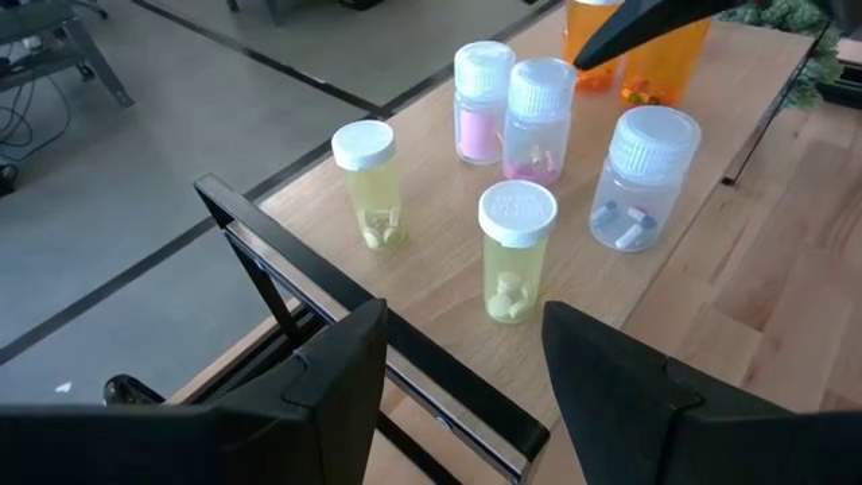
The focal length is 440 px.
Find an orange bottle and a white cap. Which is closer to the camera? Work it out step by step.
Orange bottle: at (660, 62), depth ≈ 26.8 cm
White cap: at (516, 204), depth ≈ 15.1 cm
Comparison: 15.1 < 26.8
Answer: white cap
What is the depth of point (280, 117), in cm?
222.9
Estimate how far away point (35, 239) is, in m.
1.75
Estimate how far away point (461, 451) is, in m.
0.29
